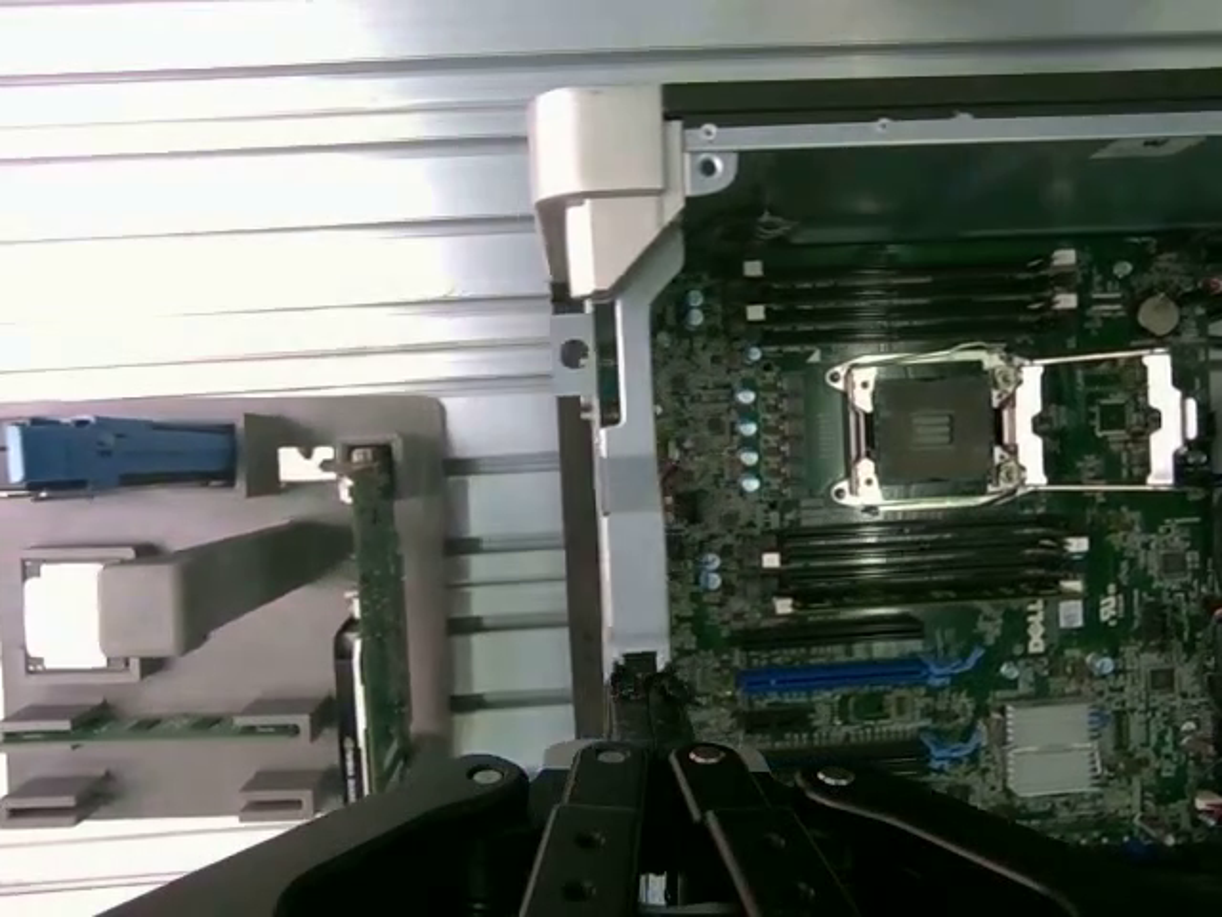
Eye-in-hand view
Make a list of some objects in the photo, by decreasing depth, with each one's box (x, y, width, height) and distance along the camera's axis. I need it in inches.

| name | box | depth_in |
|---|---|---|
| gray foam tray | [0, 395, 451, 423] | 14.7 |
| green computer motherboard | [653, 237, 569, 605] | 14.4 |
| white square processor | [23, 562, 86, 110] | 13.8 |

